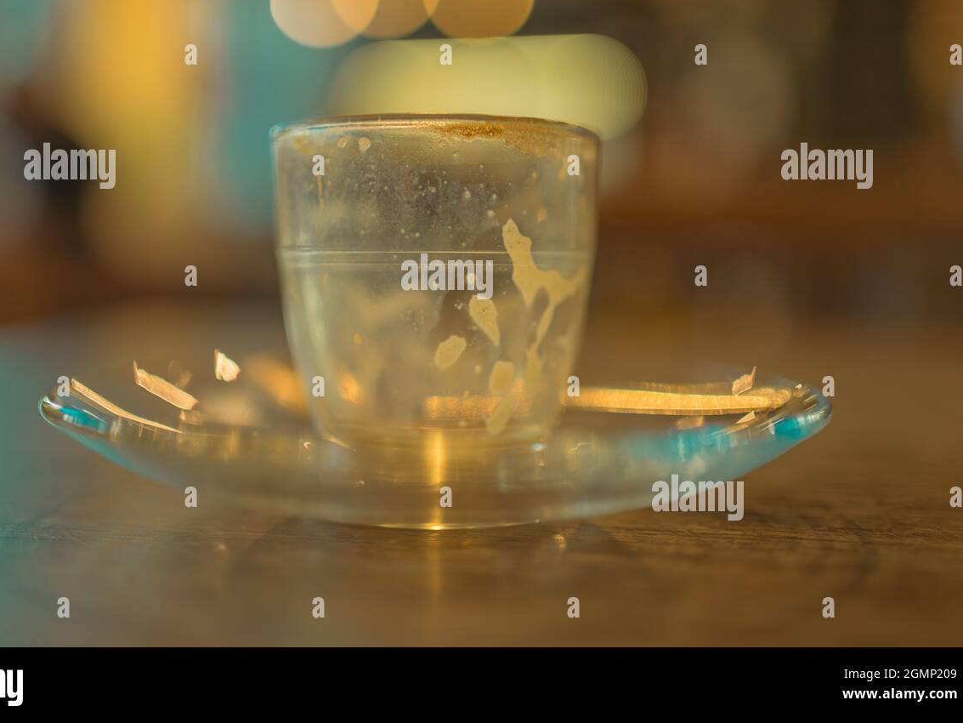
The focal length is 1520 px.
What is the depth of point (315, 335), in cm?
31.4
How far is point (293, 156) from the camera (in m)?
0.308
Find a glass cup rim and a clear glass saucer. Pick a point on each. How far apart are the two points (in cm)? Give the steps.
Glass cup rim: pixel (427, 118), depth ≈ 29.2 cm
Clear glass saucer: pixel (410, 483), depth ≈ 23.8 cm
Gap in the image plane ≈ 6.4 cm
Depth gap = 29.2 - 23.8 = 5.4 cm
Straight-line distance = sqrt(gap in the image plane^2 + depth gap^2) = sqrt(6.4^2 + 5.4^2) = 8.4 cm
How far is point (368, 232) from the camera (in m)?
0.298
